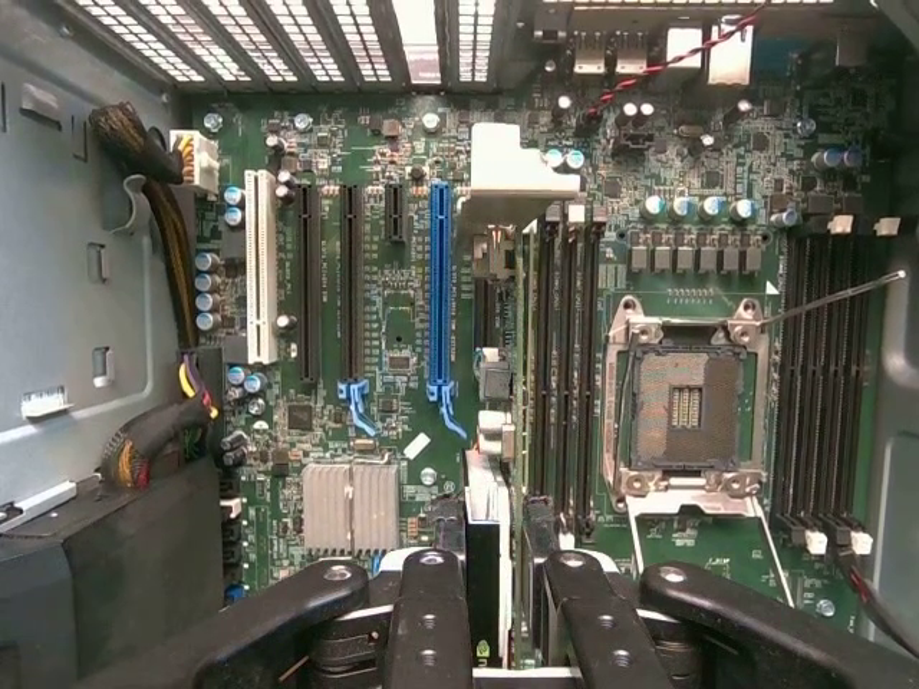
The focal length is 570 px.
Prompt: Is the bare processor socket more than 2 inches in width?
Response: yes

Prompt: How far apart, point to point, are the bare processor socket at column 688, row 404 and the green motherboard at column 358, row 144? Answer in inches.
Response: Looks like 7.7 inches.

